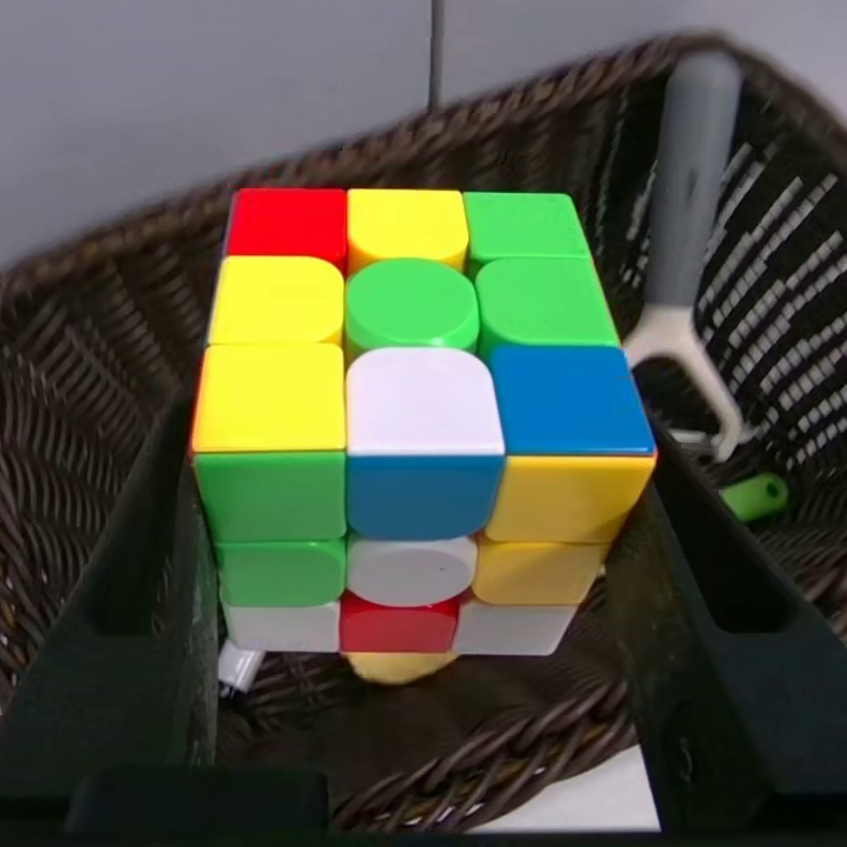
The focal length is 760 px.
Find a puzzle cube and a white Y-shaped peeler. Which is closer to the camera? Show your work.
Puzzle cube: at (422, 451), depth ≈ 8.9 cm
White Y-shaped peeler: at (700, 107), depth ≈ 25.2 cm
Compare the depths: 8.9 < 25.2
Closer to the camera: puzzle cube
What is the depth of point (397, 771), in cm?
18.1
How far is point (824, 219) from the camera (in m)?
0.253
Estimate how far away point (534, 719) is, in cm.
17.9
